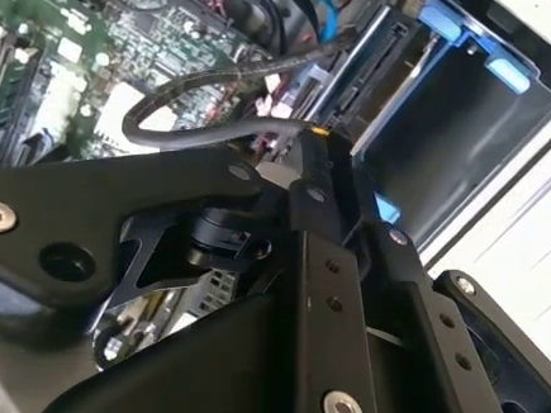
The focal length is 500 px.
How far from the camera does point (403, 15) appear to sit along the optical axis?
170 mm

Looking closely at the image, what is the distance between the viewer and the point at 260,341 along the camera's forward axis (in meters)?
0.08

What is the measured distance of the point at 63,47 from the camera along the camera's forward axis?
33.7 cm

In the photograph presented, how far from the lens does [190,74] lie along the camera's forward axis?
1.082 ft

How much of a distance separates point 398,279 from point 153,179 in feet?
0.18

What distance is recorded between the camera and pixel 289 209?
111 mm

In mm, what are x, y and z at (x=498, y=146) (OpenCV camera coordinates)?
(89, -24, 192)

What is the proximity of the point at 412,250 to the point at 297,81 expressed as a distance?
0.522ft

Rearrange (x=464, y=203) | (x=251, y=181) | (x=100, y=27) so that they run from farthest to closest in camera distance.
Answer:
(x=100, y=27)
(x=464, y=203)
(x=251, y=181)

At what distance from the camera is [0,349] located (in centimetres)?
7.2

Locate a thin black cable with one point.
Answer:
(200, 80)

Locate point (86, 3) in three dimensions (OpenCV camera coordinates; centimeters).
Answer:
(-11.9, -12.9, 32.0)

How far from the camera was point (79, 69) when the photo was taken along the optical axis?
343 millimetres

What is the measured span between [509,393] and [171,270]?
7.5 cm

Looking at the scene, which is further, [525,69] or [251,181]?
[525,69]

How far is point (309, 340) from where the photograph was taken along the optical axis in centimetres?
7.5

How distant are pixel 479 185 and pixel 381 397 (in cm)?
12.9

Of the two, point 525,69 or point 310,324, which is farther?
point 525,69
